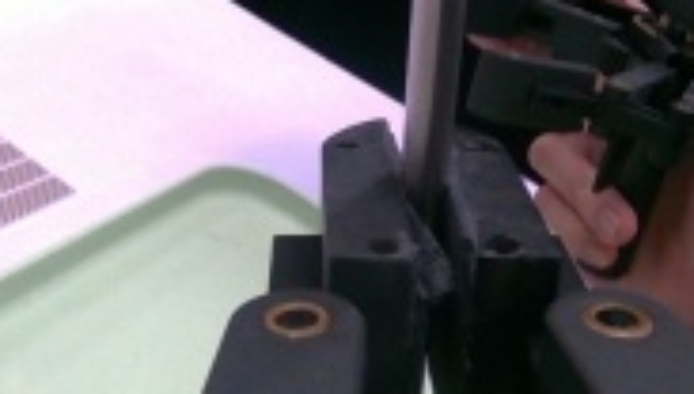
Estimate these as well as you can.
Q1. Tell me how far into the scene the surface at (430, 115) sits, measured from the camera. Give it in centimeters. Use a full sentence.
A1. The surface at (430, 115) is at a depth of 9.3 centimeters.

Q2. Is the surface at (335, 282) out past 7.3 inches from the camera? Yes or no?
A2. no

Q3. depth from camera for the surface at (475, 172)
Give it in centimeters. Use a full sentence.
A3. The z-distance from the camera to the surface at (475, 172) is 9.9 centimeters.

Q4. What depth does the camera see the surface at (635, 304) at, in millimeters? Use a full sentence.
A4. The range from the camera to the surface at (635, 304) is 78 millimeters.

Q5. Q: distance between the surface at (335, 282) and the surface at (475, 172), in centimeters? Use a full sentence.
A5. The real-world distance between the surface at (335, 282) and the surface at (475, 172) is approximately 2.6 centimeters.

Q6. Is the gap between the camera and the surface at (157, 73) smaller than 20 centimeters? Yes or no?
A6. no

